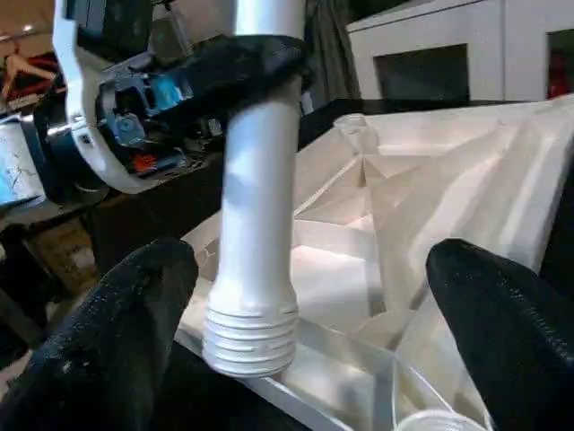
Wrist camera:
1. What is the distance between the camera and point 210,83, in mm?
156 mm
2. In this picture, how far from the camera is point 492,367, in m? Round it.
0.08 m
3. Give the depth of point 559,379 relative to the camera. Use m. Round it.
0.06 m
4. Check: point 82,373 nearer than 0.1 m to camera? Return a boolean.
true
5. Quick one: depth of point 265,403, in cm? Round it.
27 cm
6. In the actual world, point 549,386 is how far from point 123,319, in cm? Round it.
8 cm
